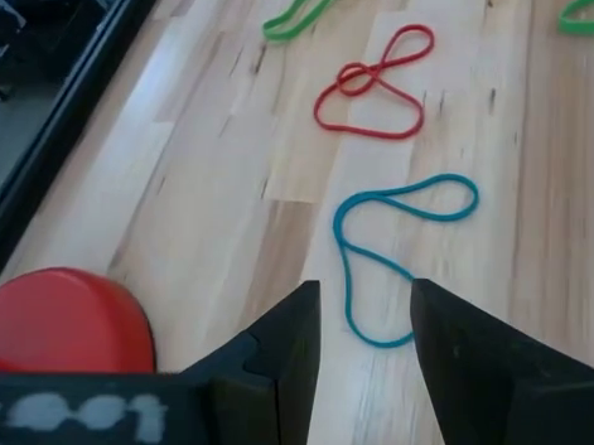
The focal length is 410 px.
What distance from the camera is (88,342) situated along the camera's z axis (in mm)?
210

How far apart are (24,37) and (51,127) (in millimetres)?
2070

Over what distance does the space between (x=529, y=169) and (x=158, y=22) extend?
341 millimetres

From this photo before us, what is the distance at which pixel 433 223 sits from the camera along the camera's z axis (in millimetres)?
194

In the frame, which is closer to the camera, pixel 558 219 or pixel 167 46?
pixel 558 219

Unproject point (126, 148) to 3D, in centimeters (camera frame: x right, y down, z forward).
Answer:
(-12.4, -5.5, 31.2)

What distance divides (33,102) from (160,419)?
2573mm

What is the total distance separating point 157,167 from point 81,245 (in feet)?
0.234

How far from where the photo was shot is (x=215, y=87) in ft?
1.003

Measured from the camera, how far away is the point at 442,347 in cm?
8.1

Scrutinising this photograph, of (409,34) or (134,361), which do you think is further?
(409,34)

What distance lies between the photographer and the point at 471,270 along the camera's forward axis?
0.178 metres

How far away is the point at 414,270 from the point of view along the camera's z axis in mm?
188

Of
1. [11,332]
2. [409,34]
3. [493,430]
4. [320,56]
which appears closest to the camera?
[493,430]

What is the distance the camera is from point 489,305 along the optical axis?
168 mm

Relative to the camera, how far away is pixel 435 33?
0.248 meters

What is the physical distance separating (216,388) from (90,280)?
0.227 metres

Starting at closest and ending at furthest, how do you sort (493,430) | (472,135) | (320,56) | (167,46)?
(493,430) < (472,135) < (320,56) < (167,46)

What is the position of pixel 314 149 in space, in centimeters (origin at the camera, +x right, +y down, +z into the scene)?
(1.1, -4.3, 24.4)

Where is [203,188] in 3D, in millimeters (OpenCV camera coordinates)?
(-58, -21, 264)

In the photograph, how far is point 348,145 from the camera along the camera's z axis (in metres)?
0.235

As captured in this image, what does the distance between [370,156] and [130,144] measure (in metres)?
0.186

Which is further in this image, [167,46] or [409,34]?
[167,46]
